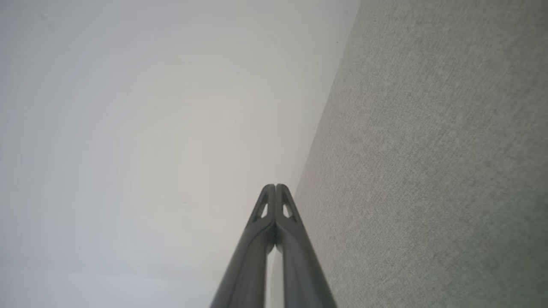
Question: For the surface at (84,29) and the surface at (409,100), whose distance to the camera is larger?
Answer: the surface at (84,29)

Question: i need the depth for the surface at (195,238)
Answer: 30.7 in

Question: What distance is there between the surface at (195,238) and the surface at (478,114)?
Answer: 33.4 in

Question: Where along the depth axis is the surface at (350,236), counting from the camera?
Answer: 9.0 in

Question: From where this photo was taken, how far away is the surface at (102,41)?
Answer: 18.3 in

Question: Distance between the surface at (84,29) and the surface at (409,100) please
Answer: 25.3 in

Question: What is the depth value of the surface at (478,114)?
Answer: 4.6 in

